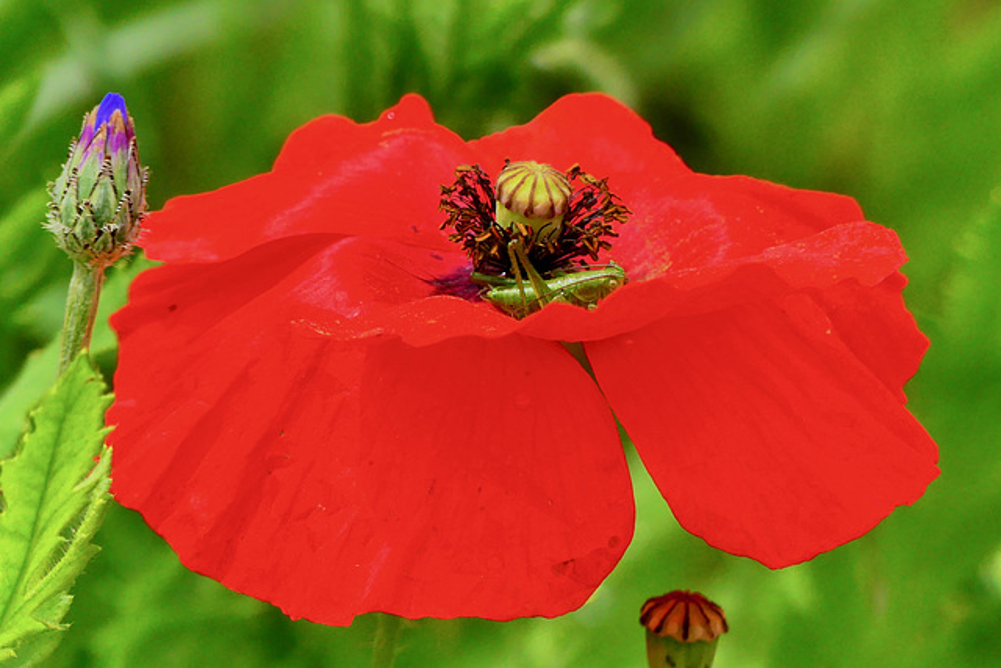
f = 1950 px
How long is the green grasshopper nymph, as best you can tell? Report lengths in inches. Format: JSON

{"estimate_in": 0.5}

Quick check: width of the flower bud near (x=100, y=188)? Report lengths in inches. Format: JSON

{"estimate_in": 0.3}

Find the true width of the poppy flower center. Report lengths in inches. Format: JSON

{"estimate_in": 0.7}

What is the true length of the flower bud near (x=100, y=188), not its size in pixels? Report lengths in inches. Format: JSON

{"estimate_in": 0.6}

